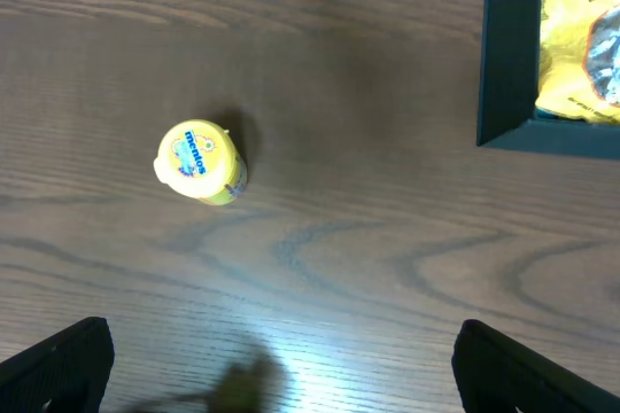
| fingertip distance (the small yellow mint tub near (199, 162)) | 18.8 cm. |
